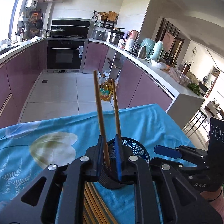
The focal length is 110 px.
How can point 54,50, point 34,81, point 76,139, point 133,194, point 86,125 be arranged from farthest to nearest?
point 54,50 → point 34,81 → point 86,125 → point 76,139 → point 133,194

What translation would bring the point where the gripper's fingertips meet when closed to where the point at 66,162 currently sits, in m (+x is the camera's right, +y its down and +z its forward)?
(-0.104, 0.087, 0.086)

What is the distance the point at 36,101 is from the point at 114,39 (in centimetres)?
171.8

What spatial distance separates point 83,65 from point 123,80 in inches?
50.41

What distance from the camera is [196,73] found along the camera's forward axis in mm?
3203

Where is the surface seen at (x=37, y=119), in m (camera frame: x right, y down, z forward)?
(-0.917, 0.101, 1.069)

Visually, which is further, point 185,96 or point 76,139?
point 185,96

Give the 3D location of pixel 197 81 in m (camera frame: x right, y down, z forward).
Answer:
(1.961, -0.672, 1.750)

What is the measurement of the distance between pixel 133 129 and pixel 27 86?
1.575 meters

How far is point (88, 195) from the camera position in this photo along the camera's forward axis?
17.3 cm

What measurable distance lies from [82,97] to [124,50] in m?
0.943

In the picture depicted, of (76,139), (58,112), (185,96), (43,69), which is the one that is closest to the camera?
(76,139)

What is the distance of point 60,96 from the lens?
4.925ft

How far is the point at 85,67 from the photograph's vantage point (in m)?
2.166

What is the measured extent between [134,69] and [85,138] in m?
0.964

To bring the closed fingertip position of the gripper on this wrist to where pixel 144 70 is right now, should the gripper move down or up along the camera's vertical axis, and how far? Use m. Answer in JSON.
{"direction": "up", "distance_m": 0.410}

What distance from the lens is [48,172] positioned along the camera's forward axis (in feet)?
0.196

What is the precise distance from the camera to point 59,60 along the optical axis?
1845 millimetres

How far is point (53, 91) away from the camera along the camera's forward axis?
1.527 meters

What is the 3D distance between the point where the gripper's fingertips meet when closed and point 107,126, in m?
0.207

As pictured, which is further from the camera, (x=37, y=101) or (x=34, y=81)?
(x=34, y=81)

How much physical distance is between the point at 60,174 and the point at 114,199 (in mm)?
192

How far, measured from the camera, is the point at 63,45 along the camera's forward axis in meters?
1.638

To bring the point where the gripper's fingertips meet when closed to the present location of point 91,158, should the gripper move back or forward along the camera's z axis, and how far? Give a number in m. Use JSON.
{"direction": "back", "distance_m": 0.044}

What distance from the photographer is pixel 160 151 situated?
0.600 feet

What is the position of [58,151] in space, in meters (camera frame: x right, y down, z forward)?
(-0.132, 0.101, 0.229)

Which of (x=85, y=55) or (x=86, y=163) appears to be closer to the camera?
(x=86, y=163)
